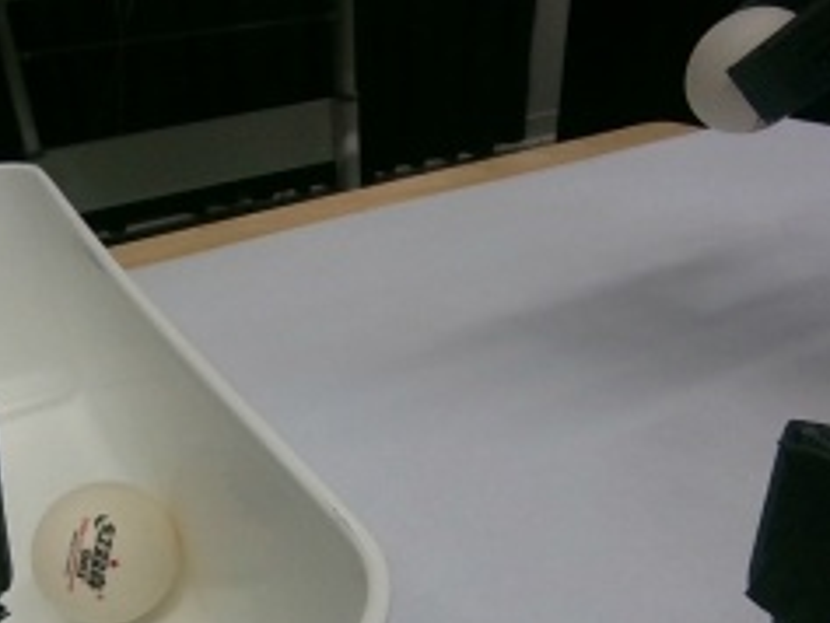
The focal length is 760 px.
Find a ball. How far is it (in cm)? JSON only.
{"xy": [103, 554], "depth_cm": 19.8}
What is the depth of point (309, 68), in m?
2.002
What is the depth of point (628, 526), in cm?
24.5
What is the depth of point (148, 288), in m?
0.424
